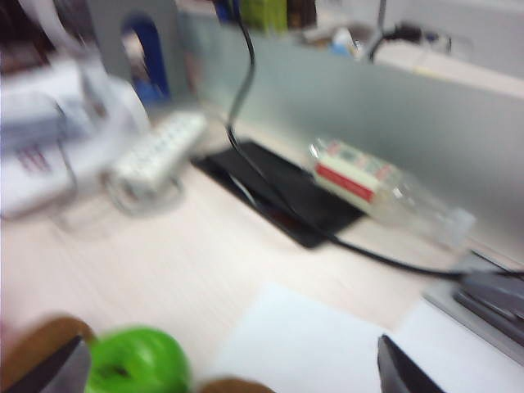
To place the white power strip at the stapler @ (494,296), would a person move it down or up in the picture?
Answer:
down
If the robot picked up the white power strip and carried it to the stapler, would that object end up farther from the camera or closer to it than where it started?
Answer:
closer
The white power strip is the target. Which way does the stapler have to move in the image to reach it, right or left?
Answer:
left
Which direction, right or left, would a robot push the plastic bottle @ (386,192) to get it to the white power strip?
Answer:
left
Which direction on screen, down or up, brings the stapler to the plastic bottle?
Answer:
up
